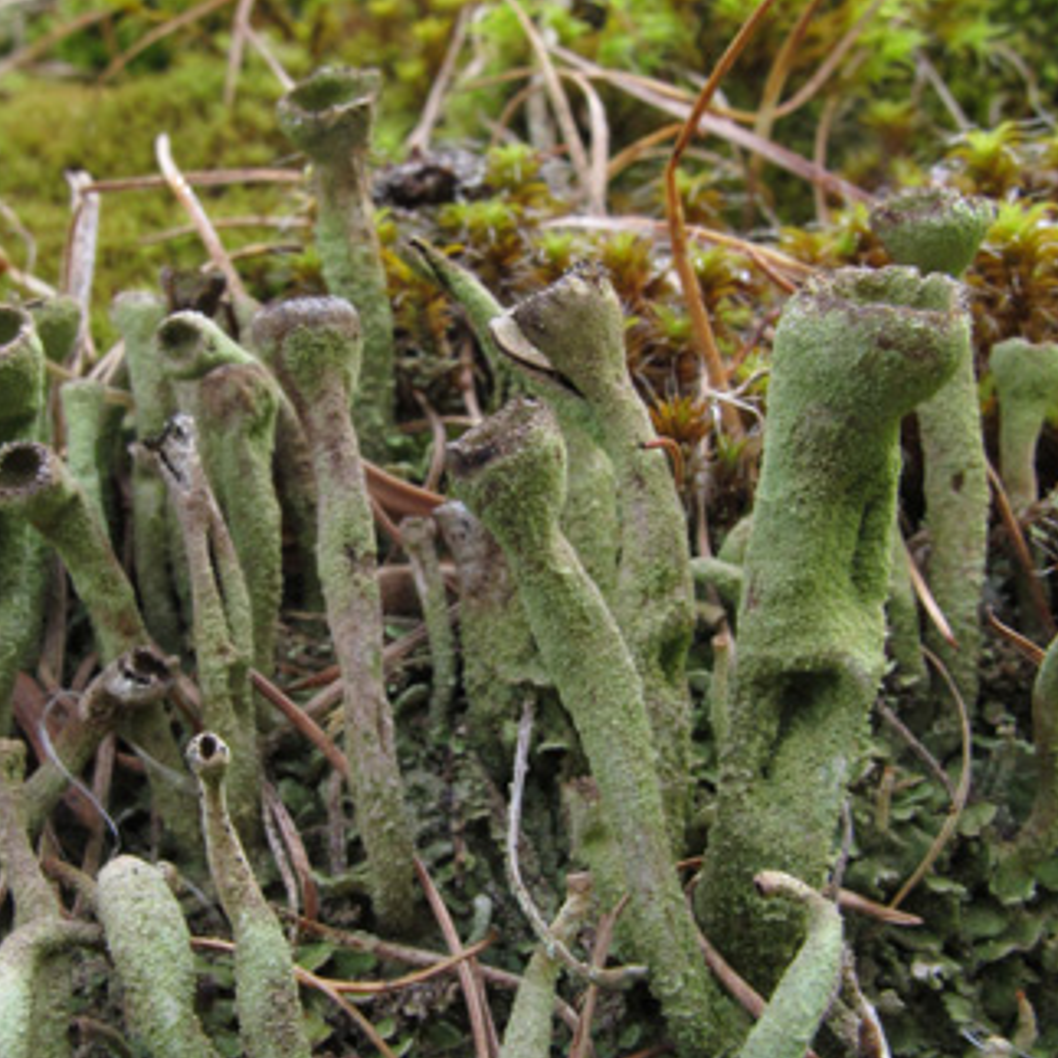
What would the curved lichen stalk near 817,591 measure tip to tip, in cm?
I'd say 2.2 centimeters.
